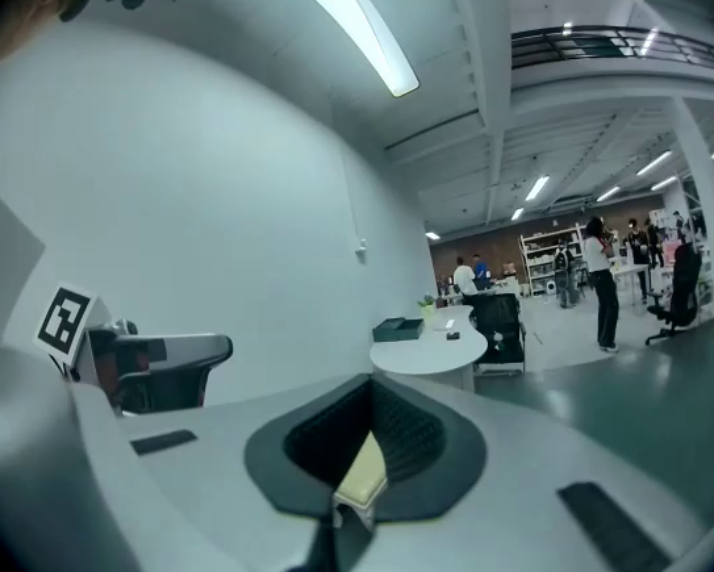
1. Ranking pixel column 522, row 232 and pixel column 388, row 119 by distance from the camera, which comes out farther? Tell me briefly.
pixel column 522, row 232
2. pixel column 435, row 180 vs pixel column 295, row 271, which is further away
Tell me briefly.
Pixel column 435, row 180.
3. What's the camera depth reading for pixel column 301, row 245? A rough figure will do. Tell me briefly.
Maybe 0.8 metres.
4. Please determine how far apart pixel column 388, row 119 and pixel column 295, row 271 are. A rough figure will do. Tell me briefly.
Close to 1.8 metres.
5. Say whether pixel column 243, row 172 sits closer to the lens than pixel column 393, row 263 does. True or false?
True.
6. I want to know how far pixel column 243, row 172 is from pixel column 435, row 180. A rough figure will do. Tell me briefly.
Around 3.1 metres, point to point.
